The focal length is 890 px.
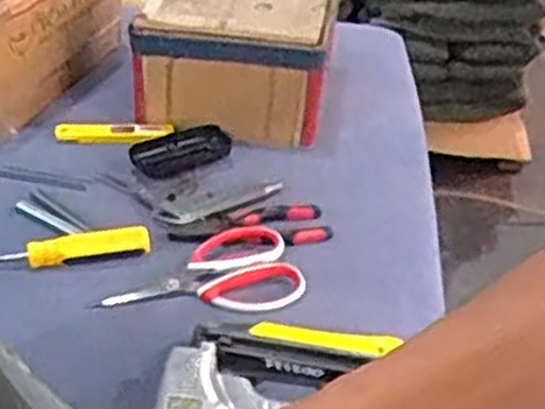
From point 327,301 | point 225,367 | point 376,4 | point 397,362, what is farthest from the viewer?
point 376,4

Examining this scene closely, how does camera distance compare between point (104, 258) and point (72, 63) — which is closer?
point (104, 258)

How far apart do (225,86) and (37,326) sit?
14.62 inches

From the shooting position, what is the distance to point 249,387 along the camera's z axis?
2.253 feet

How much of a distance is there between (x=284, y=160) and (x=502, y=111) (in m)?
1.59

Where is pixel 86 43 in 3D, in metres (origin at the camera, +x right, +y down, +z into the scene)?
(-0.235, -0.204, 1.117)

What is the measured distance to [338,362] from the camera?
0.73 metres

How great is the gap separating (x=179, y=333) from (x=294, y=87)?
0.36 m

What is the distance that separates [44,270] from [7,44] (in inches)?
11.76

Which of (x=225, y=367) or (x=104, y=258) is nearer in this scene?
(x=225, y=367)

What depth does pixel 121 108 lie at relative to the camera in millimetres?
1143

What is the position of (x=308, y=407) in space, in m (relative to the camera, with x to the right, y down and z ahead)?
(0.012, 0.071, 0.316)

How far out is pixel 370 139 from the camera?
3.465 ft

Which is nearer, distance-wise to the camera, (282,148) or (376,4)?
(282,148)

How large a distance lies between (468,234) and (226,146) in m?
1.33

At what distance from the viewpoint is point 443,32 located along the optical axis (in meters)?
2.40

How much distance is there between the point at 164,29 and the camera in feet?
3.23

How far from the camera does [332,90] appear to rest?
44.36 inches

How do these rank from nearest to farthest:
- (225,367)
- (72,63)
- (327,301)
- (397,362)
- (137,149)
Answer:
1. (397,362)
2. (225,367)
3. (327,301)
4. (137,149)
5. (72,63)

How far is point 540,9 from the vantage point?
231.4 centimetres

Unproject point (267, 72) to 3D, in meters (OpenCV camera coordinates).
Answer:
(-0.007, -0.146, 1.001)

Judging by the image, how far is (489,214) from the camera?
2.28 metres

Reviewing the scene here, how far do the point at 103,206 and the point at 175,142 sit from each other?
0.438 feet
